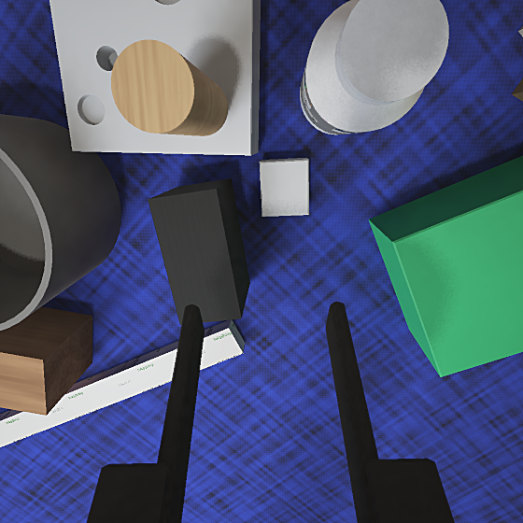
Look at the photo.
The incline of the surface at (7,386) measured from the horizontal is 0°.
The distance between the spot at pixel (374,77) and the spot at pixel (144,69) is 67 mm.
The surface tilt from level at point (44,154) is 89°.
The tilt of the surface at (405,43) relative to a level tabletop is 0°.
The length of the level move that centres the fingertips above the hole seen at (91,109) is 113 mm.
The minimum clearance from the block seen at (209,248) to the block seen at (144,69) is 16 mm.
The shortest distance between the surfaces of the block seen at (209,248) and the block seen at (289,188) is 17 mm.
